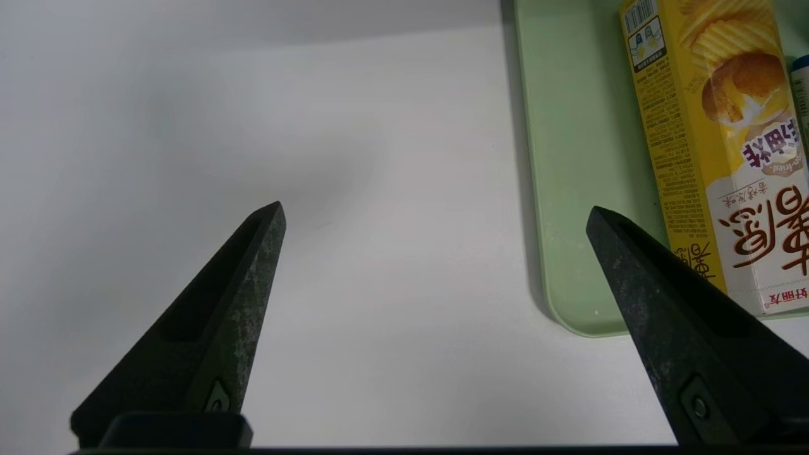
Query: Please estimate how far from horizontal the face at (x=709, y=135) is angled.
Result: about 59 degrees
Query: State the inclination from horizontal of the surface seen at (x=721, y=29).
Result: about 1 degree
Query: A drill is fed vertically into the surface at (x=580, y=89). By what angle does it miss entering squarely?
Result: about 0 degrees
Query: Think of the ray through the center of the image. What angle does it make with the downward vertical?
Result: about 1 degree
